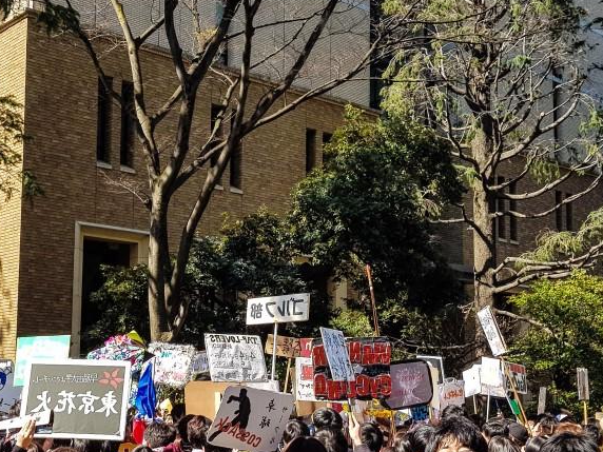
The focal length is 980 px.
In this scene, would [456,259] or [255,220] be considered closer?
[255,220]

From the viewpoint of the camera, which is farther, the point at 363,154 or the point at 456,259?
the point at 456,259

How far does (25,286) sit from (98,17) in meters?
6.36

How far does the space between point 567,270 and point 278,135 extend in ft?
27.0

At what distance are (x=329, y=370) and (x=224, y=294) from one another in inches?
357

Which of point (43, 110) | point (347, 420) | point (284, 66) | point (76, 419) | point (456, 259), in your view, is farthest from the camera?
point (456, 259)

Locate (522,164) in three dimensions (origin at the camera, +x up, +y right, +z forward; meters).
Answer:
(2.03, 7.41, 34.12)

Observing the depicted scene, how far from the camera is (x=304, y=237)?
22066 millimetres

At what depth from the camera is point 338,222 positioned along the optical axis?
21.8 meters

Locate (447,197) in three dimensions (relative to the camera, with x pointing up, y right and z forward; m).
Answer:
(0.64, 3.36, 23.28)

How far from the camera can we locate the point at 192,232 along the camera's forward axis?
16733 mm

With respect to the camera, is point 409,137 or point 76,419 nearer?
point 76,419

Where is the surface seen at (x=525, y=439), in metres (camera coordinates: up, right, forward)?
(-1.95, 2.03, 9.04)

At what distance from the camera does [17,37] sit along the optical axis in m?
21.1

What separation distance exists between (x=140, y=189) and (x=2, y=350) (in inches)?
196

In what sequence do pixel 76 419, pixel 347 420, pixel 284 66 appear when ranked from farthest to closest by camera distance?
1. pixel 284 66
2. pixel 347 420
3. pixel 76 419

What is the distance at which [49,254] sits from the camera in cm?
2072

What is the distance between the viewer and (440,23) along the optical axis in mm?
18794

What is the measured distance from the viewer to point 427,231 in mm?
23527

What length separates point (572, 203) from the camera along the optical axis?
38.6 m

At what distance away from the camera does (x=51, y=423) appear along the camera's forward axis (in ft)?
21.1

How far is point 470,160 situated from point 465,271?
8830 millimetres

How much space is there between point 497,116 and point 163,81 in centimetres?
793
